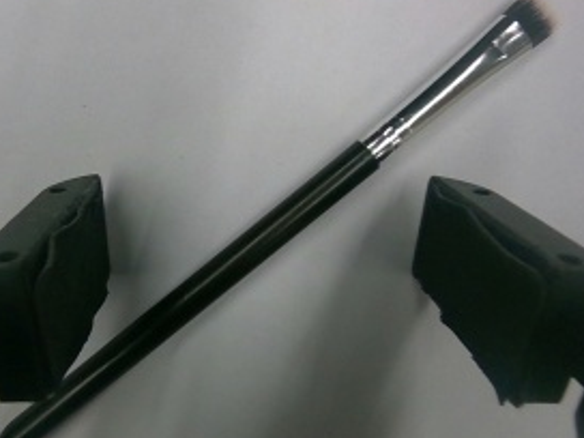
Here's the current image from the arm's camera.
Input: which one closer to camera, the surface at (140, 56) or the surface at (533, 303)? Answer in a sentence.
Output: That's the surface at (533, 303).
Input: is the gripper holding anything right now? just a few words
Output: nothing, its jaws are open
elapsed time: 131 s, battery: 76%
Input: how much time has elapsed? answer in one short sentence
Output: 131 seconds have elapsed.
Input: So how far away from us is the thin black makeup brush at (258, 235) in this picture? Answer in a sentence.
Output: That's 10.1 cm.
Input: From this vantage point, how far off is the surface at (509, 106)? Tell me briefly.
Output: Roughly 11.1 cm.
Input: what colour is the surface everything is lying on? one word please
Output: grey
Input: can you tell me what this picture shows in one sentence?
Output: a slim brush with a dark handle and a shiny metal ferrule lies diagonally on a plain pale surface between two open black gripper jaws.
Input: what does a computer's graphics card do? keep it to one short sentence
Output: it renders the images that get shown on the screen.
